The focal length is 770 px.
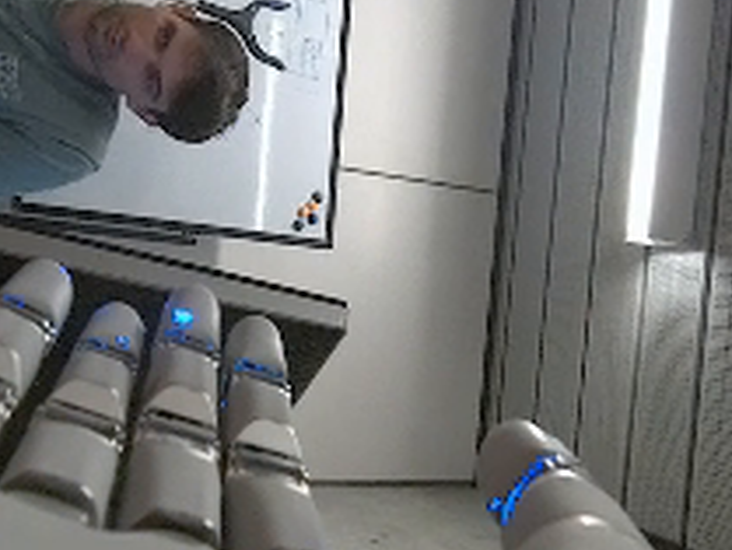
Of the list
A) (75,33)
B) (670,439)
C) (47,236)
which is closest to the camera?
(47,236)

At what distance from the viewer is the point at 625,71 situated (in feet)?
6.985

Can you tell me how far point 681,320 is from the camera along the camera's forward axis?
186.6 cm

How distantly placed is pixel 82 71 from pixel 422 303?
1.433 meters

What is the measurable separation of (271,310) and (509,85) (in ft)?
7.009

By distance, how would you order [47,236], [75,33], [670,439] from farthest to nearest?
[670,439] > [75,33] > [47,236]

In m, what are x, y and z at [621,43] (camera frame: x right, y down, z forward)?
(0.671, -0.556, 2.151)

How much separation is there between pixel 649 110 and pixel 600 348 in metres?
0.589

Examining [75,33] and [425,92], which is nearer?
[75,33]

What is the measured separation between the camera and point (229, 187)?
6.580ft

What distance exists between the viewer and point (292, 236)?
81.47 inches

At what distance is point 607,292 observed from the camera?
2.100 meters

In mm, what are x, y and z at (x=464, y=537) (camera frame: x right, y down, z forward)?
(249, 632, 1967)

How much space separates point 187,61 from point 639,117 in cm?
111.6

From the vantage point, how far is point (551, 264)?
91.52 inches

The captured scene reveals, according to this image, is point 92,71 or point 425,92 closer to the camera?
point 92,71

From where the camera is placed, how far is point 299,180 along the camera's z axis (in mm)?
2072

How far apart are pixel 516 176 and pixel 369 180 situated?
1.555 feet

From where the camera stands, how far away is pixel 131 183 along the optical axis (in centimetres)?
192.4

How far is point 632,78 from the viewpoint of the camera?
2.104 metres

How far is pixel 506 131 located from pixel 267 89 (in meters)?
0.911

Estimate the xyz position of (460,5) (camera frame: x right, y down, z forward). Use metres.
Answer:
(0.290, -0.772, 2.540)

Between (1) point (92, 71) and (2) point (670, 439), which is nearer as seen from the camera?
(1) point (92, 71)
